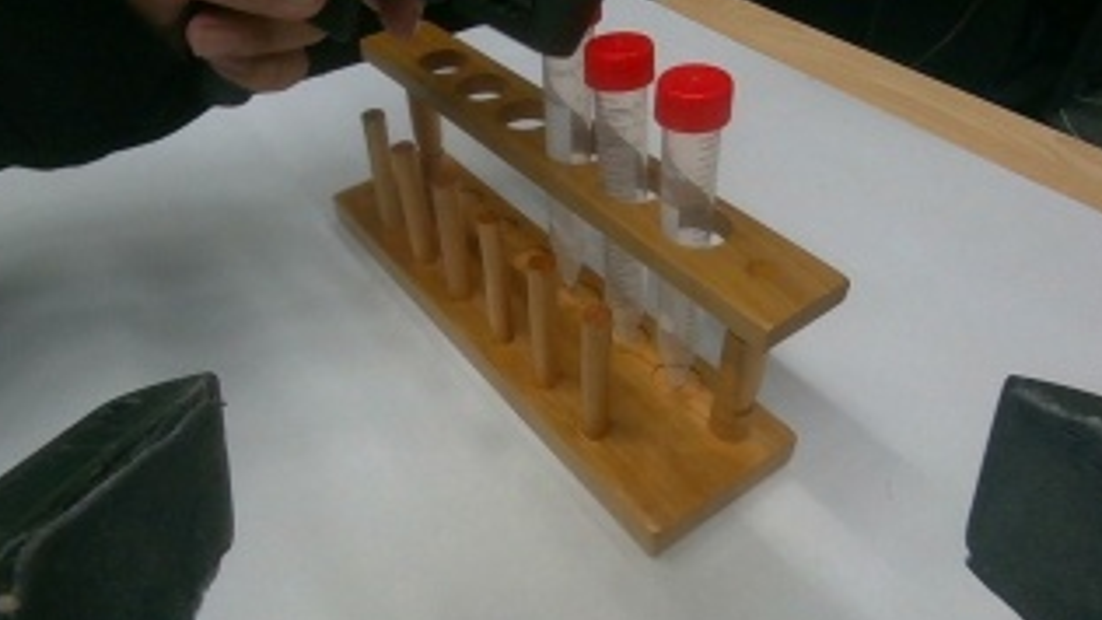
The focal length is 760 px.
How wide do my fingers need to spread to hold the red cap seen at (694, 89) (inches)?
0.8 in.
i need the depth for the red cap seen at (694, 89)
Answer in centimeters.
20.3 cm.
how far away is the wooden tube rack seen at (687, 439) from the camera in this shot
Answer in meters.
0.268 m.
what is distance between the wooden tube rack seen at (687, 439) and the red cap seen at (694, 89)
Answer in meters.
0.120 m.
